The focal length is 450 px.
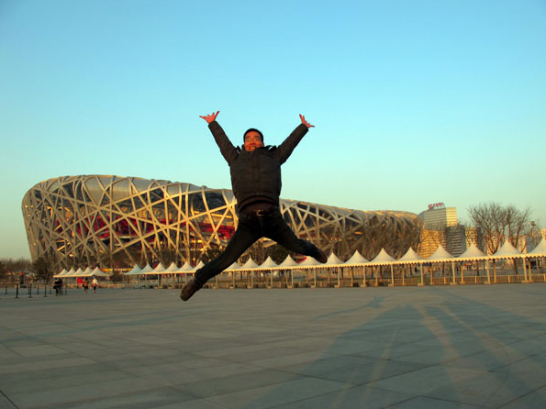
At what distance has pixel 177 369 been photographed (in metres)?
5.29

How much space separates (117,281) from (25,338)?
207 feet

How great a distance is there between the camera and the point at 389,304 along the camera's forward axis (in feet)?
50.0

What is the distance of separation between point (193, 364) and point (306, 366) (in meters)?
1.43

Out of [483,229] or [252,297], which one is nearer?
[252,297]

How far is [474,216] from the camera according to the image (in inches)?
2228

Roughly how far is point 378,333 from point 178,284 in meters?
48.4

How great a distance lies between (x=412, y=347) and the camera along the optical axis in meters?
6.28

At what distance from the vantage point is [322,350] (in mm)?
6237

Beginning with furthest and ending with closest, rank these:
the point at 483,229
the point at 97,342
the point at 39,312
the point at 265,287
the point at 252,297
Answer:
the point at 483,229
the point at 265,287
the point at 252,297
the point at 39,312
the point at 97,342

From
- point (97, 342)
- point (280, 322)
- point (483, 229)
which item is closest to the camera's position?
point (97, 342)

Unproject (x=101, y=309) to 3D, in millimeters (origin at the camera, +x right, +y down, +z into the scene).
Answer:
(-6708, 4108, 17663)

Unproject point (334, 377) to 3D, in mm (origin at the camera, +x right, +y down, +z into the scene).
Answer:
(623, 1753, 4577)

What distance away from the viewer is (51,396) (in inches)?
164

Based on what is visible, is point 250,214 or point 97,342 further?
point 97,342

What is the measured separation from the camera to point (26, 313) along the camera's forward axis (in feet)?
53.4

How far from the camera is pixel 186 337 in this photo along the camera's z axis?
8.33 metres

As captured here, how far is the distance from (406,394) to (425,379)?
63 centimetres

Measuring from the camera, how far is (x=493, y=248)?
51.0m

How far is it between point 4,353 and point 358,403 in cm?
579

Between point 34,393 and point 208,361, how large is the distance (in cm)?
206

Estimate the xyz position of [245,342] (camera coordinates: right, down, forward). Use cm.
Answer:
(-45, 224, 732)

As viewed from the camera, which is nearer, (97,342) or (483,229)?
(97,342)
